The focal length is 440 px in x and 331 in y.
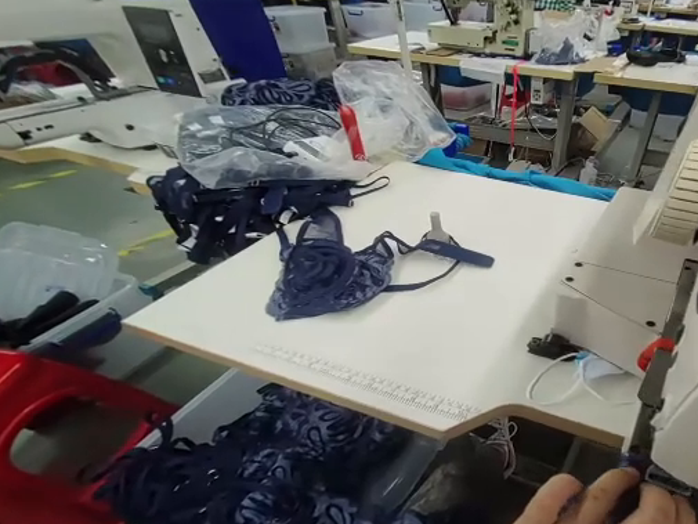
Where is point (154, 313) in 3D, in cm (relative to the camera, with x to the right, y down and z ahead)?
(-22.0, 8.8, 65.8)

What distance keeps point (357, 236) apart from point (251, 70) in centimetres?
73.9

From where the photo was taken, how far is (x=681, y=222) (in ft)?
0.56

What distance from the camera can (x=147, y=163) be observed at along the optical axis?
1114 millimetres

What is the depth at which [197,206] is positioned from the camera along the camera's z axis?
0.86 metres

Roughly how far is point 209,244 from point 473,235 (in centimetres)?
45.1

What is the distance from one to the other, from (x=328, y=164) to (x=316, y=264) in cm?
30.4

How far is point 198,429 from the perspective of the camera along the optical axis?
3.251 ft

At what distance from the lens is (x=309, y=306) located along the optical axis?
585mm

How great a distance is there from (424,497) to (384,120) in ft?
2.72

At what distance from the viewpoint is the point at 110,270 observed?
1646mm

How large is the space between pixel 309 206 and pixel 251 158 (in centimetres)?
11.3

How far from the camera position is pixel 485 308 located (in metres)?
0.53

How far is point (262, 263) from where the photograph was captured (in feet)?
2.24

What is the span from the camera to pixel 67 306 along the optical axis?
1617mm

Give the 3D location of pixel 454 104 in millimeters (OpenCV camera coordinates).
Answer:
(866, -1732, 3700)

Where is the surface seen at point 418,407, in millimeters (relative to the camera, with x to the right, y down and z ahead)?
(66, 194, 434)
